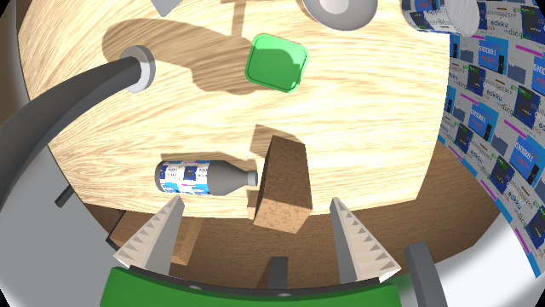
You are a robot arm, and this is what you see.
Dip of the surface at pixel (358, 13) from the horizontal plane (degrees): 51 deg
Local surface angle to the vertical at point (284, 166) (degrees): 0 deg
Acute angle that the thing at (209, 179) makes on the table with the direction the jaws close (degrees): 4 deg
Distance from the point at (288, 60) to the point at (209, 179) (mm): 233 millimetres
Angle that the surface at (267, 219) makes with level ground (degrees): 0 deg
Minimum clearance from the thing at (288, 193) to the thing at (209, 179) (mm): 14 millimetres
